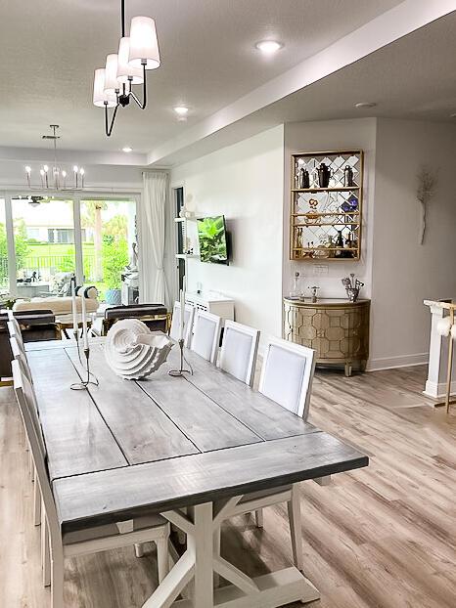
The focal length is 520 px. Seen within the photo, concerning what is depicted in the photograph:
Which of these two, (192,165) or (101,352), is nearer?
(101,352)

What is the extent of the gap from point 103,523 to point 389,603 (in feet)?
4.32

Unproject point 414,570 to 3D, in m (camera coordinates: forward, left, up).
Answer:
(2.28, -0.82, -1.17)

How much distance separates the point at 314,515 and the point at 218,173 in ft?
17.8

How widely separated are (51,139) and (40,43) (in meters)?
3.79

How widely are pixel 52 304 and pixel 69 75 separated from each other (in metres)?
3.00

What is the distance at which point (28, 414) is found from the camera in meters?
1.79

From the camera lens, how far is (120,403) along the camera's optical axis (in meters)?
2.35

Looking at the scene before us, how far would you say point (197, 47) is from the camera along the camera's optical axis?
3.79 m

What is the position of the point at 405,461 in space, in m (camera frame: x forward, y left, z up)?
(3.37, -1.15, -1.02)

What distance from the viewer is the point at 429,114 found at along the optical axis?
17.2 ft

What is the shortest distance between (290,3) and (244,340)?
6.64 ft

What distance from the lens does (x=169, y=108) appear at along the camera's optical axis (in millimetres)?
5543

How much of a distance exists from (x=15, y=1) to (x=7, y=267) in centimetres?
598

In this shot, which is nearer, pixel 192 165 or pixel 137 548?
pixel 137 548

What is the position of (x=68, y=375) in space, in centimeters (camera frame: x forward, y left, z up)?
(282, 87, -39)

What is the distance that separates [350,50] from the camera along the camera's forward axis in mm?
3604

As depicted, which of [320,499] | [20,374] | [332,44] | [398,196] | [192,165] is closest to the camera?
[20,374]

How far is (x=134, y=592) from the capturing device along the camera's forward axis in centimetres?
215

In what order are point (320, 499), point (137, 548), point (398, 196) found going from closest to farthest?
1. point (137, 548)
2. point (320, 499)
3. point (398, 196)

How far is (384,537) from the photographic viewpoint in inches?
99.7

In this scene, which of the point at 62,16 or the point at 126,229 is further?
the point at 126,229

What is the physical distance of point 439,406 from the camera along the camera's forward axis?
4.43m
